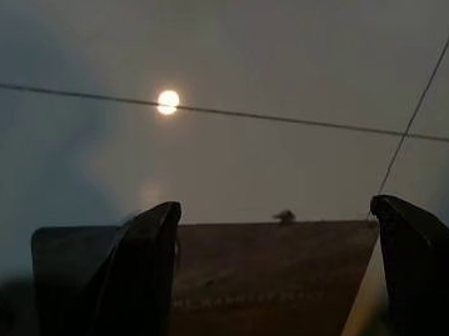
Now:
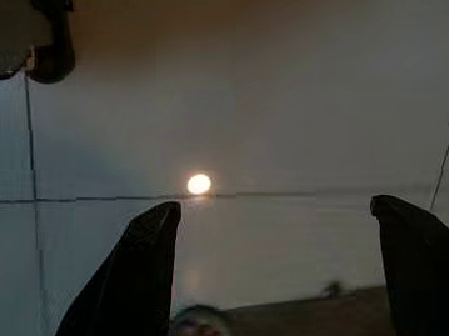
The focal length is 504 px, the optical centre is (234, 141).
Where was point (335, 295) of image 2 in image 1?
[286, 223]
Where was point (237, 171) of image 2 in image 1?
[205, 86]
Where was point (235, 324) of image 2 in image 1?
[183, 239]
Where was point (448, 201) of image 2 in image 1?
[413, 151]
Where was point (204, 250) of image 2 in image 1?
[160, 162]
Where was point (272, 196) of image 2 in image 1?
[237, 118]
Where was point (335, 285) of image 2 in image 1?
[287, 213]
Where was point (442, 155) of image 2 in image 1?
[416, 102]
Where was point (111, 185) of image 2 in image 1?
[70, 80]
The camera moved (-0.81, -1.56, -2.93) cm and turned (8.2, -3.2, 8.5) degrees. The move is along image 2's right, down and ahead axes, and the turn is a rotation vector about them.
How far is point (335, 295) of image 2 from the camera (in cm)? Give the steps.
In image 1: (286, 223)
Lens distortion: small
Corrected for the turn = (286, 223) rotated by (-8.2, 3.2, -8.5) degrees = (334, 289)
Shift in y = 289 - 295 = -6 px, too small to triangulate
Estimated depth ≈ 80.6 cm
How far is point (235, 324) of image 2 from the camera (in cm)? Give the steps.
In image 1: (183, 239)
Lens distortion: small
Corrected for the turn = (183, 239) rotated by (-8.2, 3.2, -8.5) degrees = (231, 321)
Shift in x = 231 - 235 = -4 px, too small to triangulate
Estimated depth ≈ 78.3 cm
